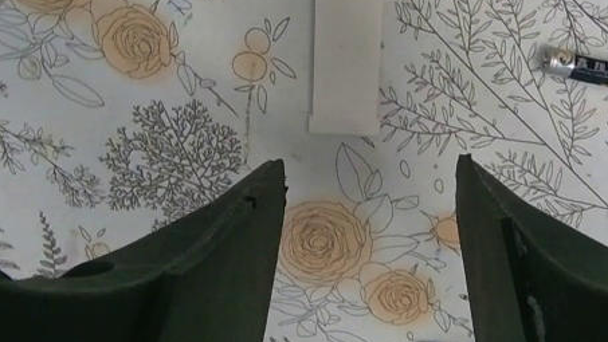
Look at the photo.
The TCP must translate sideways to align with the dark battery @ x=567, y=65, by 6.9cm to the right.
The approach-axis offset between the TCP and the dark battery @ x=567, y=65 is 5.0cm.
